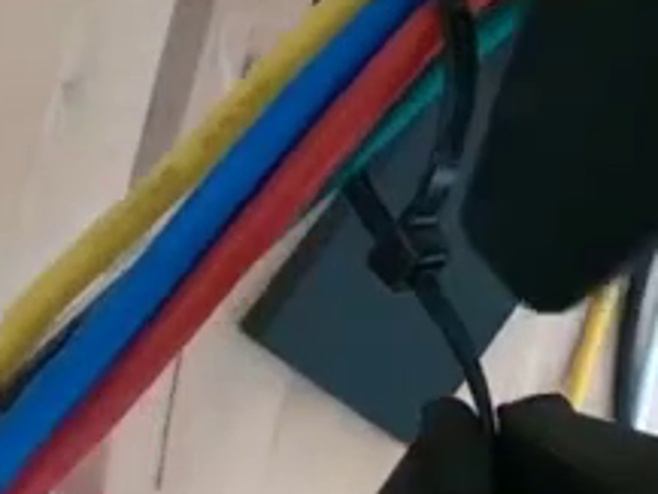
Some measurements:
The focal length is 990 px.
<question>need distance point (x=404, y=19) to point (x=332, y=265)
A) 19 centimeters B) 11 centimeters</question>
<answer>B</answer>
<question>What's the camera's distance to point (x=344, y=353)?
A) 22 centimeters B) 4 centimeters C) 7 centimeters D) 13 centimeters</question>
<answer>A</answer>
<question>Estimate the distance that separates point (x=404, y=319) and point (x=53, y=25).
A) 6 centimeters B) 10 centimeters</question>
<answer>B</answer>
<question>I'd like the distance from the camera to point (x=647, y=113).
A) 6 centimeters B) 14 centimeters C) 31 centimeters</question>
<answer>A</answer>
